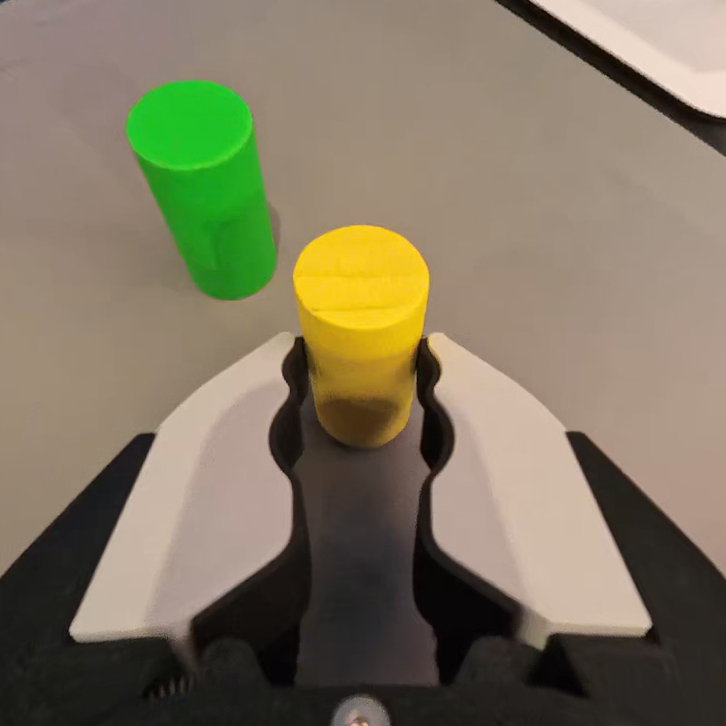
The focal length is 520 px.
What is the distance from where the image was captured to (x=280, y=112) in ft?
0.715

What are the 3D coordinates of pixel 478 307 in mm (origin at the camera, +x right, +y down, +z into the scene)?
(42, -20, 185)

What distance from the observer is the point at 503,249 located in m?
0.196

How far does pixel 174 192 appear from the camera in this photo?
0.133m

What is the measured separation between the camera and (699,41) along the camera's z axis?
0.805 ft

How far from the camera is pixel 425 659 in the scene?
13.8 centimetres

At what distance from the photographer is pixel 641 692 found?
5.6 cm

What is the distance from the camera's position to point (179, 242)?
0.512 ft

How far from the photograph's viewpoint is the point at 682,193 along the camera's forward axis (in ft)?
0.694

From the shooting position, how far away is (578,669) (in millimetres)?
58
